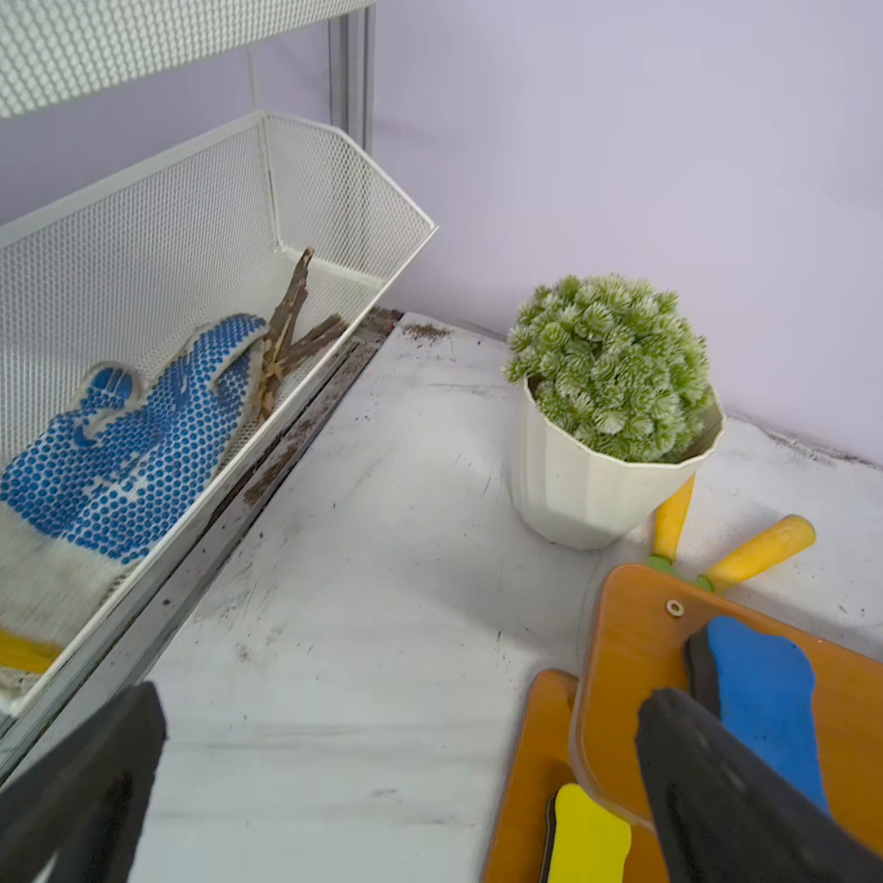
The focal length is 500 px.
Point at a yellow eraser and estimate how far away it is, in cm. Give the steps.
Location: (591, 832)
Opposite edges: (555, 833), (631, 840)
Size in the image = √((631 - 555)² + (840 - 833)²) = 76 px
Real size ≈ 4.0 cm
Depth = focal length · real size / size in the image = 500 · 4.0 / 76 = 26.3 cm
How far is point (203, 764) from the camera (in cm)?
29.3
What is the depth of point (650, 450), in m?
0.311
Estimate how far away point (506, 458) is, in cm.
45.8
